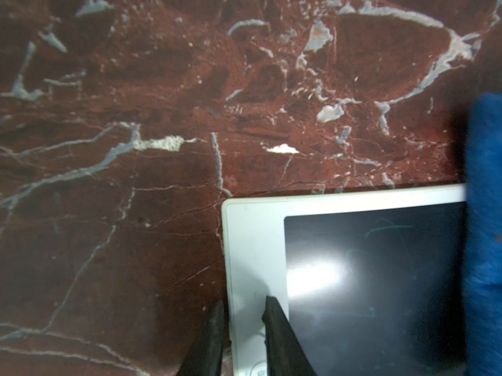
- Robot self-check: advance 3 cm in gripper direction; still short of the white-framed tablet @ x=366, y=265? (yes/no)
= No.
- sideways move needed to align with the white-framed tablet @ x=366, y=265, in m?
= right: 0.059
